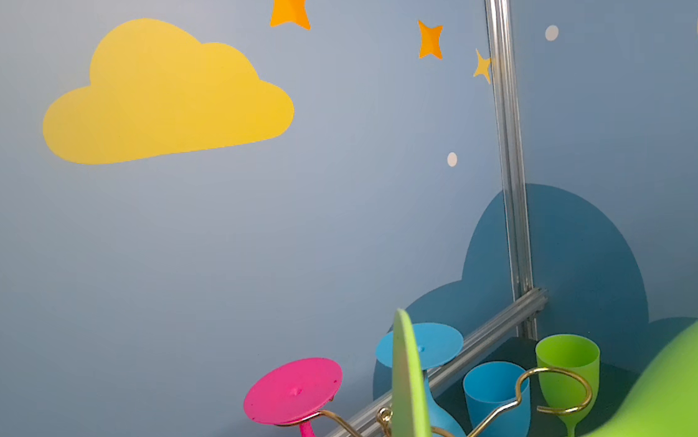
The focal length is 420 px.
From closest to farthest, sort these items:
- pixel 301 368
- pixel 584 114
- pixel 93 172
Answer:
pixel 301 368
pixel 93 172
pixel 584 114

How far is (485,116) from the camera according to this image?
0.805m

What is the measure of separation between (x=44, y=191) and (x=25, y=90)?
0.277ft

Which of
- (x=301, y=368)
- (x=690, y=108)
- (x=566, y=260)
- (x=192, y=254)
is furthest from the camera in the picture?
(x=566, y=260)

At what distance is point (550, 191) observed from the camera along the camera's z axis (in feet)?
2.597

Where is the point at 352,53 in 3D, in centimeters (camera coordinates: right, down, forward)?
(1.1, -22.0, 62.2)

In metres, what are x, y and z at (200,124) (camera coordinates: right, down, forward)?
(-0.161, -0.098, 0.521)

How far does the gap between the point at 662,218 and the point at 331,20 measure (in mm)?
609

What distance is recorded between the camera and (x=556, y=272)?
82.4 centimetres

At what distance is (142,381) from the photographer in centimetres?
51.0

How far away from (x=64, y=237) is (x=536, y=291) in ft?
2.618

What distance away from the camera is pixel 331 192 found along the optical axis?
62.2cm

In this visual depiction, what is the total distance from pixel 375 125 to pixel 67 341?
0.438 m

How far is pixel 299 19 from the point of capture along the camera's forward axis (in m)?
0.575

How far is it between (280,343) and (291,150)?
243 mm

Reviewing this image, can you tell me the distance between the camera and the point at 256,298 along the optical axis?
22.55 inches

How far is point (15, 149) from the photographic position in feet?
1.443

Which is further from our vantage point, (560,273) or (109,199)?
(560,273)

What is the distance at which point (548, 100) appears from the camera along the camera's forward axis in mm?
752

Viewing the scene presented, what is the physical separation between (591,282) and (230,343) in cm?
65.9

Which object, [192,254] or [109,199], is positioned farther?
[192,254]

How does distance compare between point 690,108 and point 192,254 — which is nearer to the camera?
point 192,254

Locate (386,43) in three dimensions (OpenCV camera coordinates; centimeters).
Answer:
(6.5, -25.1, 65.7)
